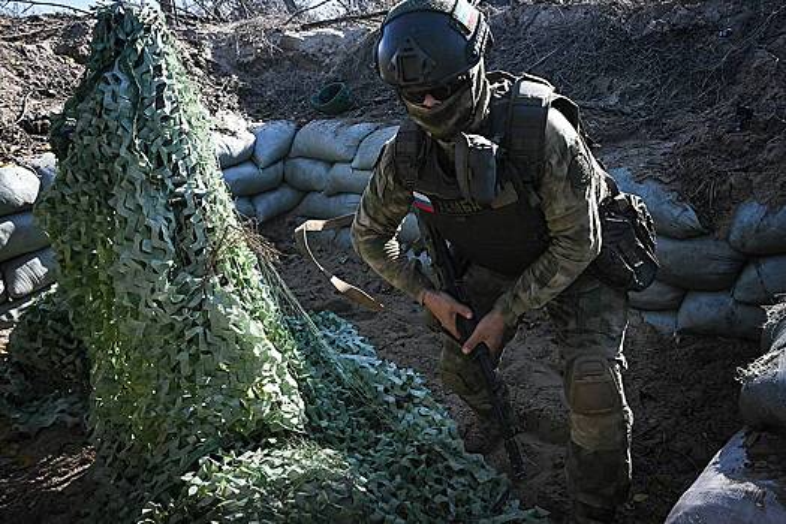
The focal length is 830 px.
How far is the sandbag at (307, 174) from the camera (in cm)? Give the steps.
Opposite edges: (283, 168), (330, 168)
Actual size ≈ 32.4 cm
Size in the image = 330 - 283 = 47 px
Distance = focal length × actual size / size in the image = 830 × 32.4 / 47 = 572.2 cm
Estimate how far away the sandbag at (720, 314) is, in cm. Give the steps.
Opposite edges: (678, 309), (764, 317)
Actual size ≈ 34.6 cm
Size in the image = √((764 - 678)² + (317 - 309)²) = 86 px
Distance = focal length × actual size / size in the image = 830 × 34.6 / 86 = 333.9 cm
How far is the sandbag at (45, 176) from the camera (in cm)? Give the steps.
Opposite edges: (51, 152), (38, 195)
Actual size ≈ 23.3 cm
Size in the image = √((51 - 38)² + (195 - 152)²) = 45 px
Distance = focal length × actual size / size in the image = 830 × 23.3 / 45 = 429.8 cm
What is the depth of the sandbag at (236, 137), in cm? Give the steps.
Opposite edges: (228, 113), (228, 167)
Actual size ≈ 36.7 cm
Size in the image = 167 - 113 = 54 px
Distance = focal length × actual size / size in the image = 830 × 36.7 / 54 = 564.1 cm
